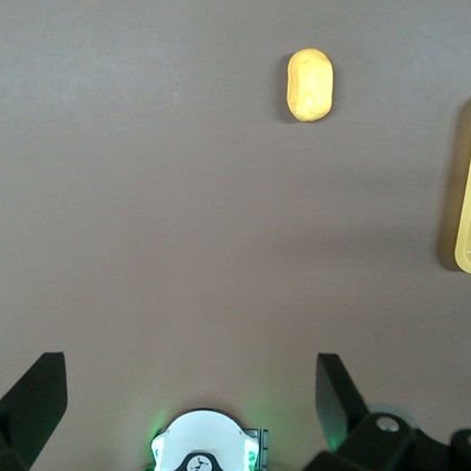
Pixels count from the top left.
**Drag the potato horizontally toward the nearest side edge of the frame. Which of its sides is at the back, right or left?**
Left

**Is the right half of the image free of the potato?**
No

